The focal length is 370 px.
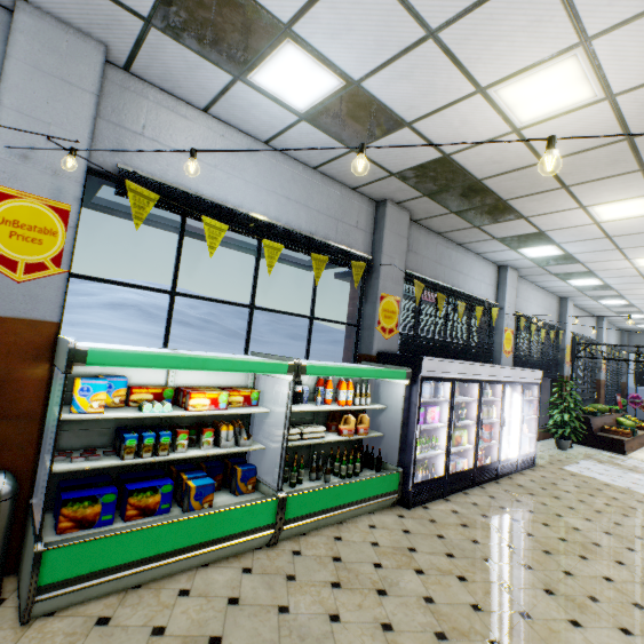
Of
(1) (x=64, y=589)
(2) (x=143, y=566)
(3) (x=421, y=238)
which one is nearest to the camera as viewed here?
(1) (x=64, y=589)

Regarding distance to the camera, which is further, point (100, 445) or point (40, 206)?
point (100, 445)

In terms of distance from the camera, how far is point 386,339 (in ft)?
21.4

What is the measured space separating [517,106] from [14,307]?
17.3 ft

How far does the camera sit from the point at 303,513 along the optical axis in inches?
170

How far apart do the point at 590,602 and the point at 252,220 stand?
567cm

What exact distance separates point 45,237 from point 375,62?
3.48 meters

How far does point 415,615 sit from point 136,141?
549 centimetres

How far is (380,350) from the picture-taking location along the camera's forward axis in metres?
6.42

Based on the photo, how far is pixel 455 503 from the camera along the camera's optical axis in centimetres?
597

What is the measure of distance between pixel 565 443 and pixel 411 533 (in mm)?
8740

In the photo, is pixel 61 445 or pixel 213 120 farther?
pixel 213 120

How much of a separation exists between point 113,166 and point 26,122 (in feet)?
2.57

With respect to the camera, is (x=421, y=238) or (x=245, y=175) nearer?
(x=245, y=175)

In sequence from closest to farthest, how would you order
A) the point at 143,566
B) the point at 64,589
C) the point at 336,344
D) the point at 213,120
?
the point at 64,589 → the point at 143,566 → the point at 213,120 → the point at 336,344

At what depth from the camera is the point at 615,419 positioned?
14315 millimetres

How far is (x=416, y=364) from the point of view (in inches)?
226

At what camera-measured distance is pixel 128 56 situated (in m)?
3.71

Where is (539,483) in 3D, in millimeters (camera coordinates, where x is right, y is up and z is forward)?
(4451, -3300, 7571)

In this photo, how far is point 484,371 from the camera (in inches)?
277

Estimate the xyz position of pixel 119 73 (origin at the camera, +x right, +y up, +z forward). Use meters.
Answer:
(-2.18, 2.68, 3.90)

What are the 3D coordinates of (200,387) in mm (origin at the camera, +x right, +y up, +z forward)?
(-1405, -753, 4243)

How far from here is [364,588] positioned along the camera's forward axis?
3.58 m
